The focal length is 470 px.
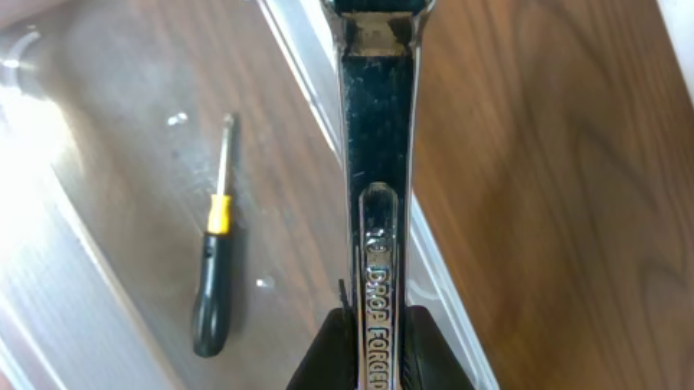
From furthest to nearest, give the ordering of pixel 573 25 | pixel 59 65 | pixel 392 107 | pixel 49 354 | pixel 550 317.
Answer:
1. pixel 550 317
2. pixel 573 25
3. pixel 49 354
4. pixel 59 65
5. pixel 392 107

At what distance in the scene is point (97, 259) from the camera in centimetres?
29.6

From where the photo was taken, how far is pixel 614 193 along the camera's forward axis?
1.172 ft

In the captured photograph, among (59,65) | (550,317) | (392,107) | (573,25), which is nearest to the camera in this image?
(392,107)

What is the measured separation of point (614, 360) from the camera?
377 millimetres

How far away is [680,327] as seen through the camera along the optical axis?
38.6 cm

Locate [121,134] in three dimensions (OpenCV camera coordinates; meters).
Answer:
(-0.136, -0.037, 0.288)

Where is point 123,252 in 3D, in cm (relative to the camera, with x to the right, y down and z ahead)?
(-13.8, 3.5, 29.8)

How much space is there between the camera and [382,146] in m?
0.071

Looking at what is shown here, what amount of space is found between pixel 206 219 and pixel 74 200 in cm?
7.7

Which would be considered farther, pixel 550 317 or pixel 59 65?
pixel 550 317

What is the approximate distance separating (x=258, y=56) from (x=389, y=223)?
245mm

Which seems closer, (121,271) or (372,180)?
(372,180)

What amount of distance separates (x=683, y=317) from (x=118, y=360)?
439 mm

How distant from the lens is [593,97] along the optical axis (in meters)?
0.343

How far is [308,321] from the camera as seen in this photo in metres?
0.325

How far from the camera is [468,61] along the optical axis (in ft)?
1.055

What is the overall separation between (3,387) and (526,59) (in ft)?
1.314

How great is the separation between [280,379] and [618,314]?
0.894ft

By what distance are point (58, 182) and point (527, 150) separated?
1.021ft

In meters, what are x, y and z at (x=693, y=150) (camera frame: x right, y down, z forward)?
(0.287, -0.037, 0.367)

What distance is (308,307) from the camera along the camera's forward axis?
324 mm
